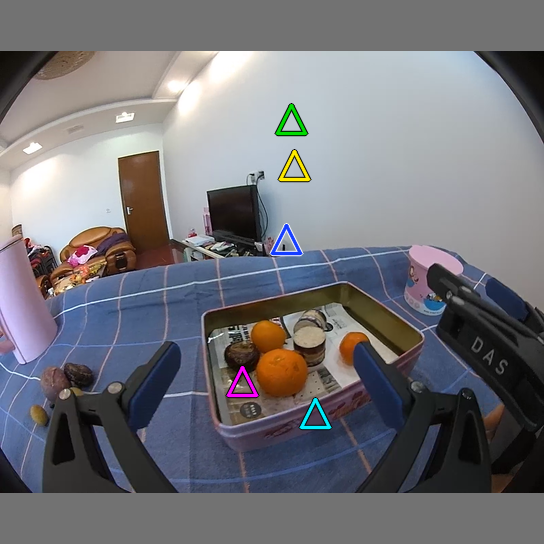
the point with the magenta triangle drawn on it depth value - 19.2 cm
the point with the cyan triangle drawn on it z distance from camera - 12.3 cm
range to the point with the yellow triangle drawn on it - 123.9 cm
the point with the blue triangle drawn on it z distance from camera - 153.3 cm
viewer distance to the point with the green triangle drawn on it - 108.6 cm
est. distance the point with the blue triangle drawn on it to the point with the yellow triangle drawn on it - 55.0 cm
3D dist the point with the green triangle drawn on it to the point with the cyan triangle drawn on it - 155.4 cm
